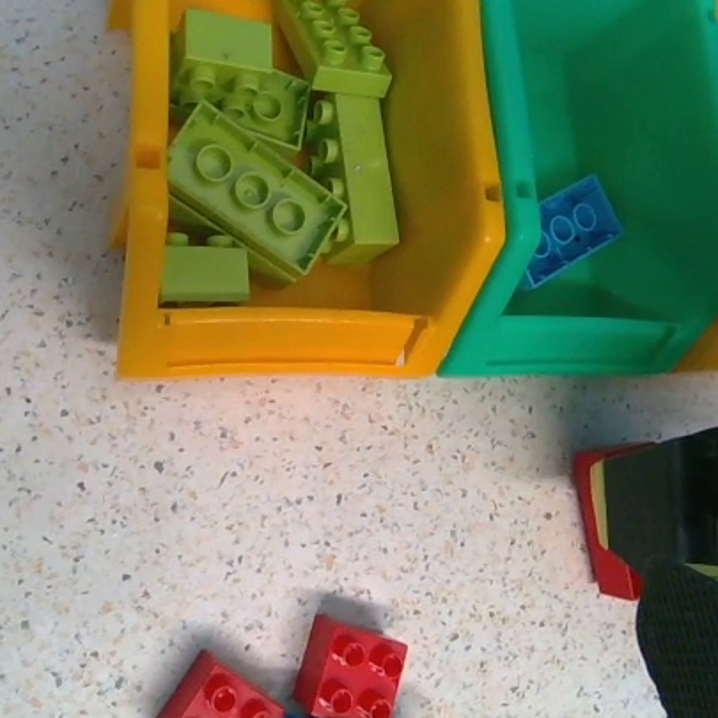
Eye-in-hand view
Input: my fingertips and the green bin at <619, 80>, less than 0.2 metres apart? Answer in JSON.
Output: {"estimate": false}
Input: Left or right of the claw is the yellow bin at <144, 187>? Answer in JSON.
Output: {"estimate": "left"}
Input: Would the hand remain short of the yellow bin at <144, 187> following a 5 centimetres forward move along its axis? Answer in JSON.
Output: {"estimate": true}
